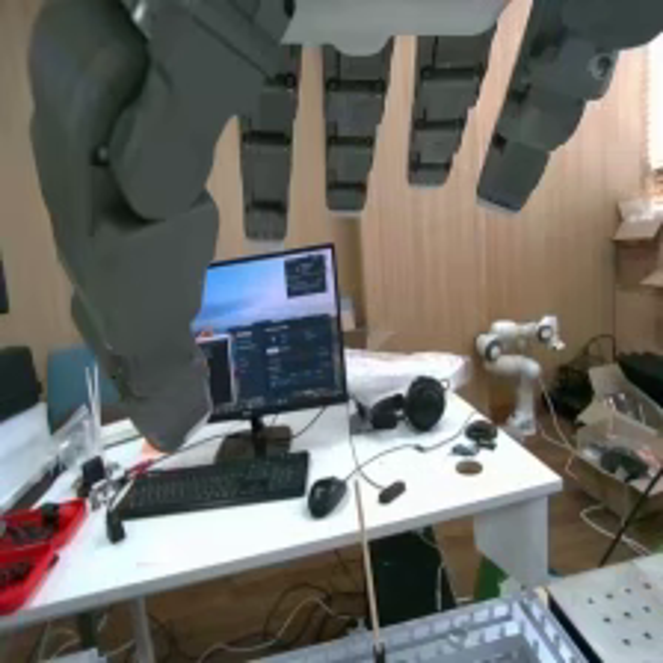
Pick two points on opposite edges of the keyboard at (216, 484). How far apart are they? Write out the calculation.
Actual size ~ 42.5 cm
Endpoints: (124, 497), (306, 473)
Size in pixels = sqrt((306 - 124)**2 + (497 - 473)**2) = 184 px
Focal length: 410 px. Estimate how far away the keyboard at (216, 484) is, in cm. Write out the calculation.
Depth = focal length * actual size / size in pixels = 410 * 42.5 / 184 = 94.7 cm
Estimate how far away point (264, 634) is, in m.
1.553
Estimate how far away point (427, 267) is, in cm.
264.4
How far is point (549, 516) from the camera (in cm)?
198.6
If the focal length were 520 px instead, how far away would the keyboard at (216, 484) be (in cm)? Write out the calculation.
Depth = focal length * actual size / size in pixels = 520 * 42.5 / 184 = 120.1 cm
